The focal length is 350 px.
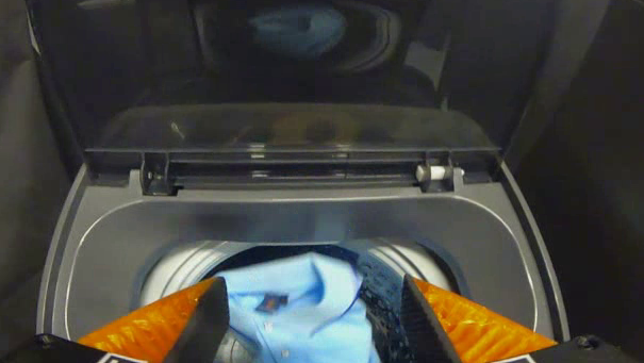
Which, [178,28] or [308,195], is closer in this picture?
[178,28]

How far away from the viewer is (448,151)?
28.3 centimetres

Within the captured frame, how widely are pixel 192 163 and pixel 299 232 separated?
116 millimetres

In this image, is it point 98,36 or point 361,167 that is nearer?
point 98,36

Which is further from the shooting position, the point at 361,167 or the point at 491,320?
the point at 361,167

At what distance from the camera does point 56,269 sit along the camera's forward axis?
197 mm

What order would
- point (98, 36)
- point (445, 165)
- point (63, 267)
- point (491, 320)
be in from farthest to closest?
1. point (445, 165)
2. point (63, 267)
3. point (98, 36)
4. point (491, 320)

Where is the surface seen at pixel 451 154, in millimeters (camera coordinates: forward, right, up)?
(285, 112, 25)

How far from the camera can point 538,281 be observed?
0.235 m

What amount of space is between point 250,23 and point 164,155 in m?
0.139

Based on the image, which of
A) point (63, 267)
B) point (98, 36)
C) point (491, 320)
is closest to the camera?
point (491, 320)

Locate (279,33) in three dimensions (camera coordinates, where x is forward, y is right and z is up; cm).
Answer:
(18.2, -2.5, 9.7)

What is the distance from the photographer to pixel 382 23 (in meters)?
0.182

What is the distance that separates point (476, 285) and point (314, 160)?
7.51 inches

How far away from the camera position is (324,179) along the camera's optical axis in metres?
0.280

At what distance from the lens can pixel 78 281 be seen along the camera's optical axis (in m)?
0.204

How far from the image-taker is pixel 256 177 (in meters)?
0.275

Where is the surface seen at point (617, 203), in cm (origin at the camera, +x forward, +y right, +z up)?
(22.3, 26.0, -3.1)

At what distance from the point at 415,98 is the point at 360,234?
0.152 meters

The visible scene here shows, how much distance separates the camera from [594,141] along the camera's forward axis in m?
0.247

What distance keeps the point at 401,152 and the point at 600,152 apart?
192 millimetres

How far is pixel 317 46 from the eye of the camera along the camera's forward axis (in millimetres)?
191

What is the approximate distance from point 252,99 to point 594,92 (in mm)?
297
